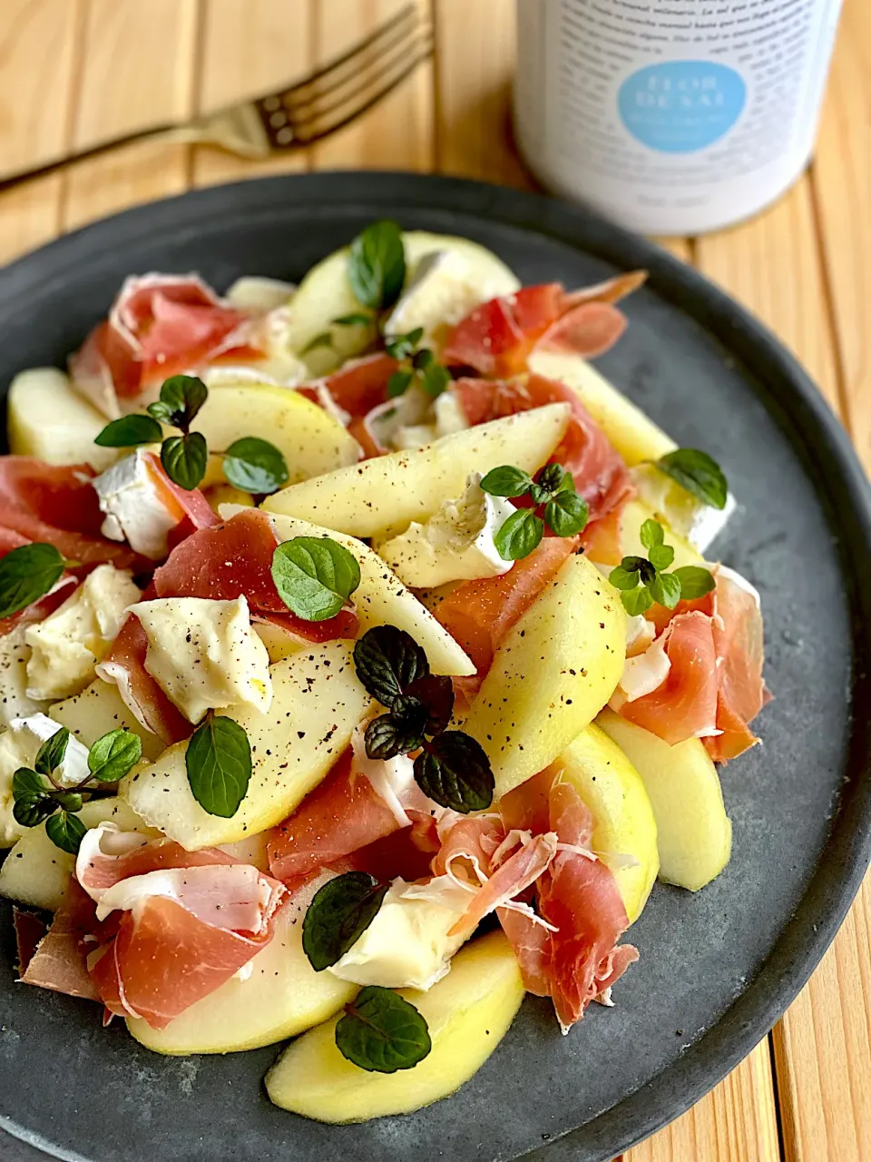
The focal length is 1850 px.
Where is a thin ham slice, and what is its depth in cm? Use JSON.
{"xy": [567, 908], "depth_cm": 40.7}
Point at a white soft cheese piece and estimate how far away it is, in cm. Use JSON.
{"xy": [407, 937], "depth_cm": 39.8}
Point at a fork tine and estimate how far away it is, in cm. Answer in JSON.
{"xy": [360, 83], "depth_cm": 59.0}
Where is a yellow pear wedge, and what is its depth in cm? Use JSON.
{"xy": [421, 476], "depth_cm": 44.0}
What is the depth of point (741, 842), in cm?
44.2
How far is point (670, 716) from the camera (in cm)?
42.8
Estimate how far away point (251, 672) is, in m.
0.41
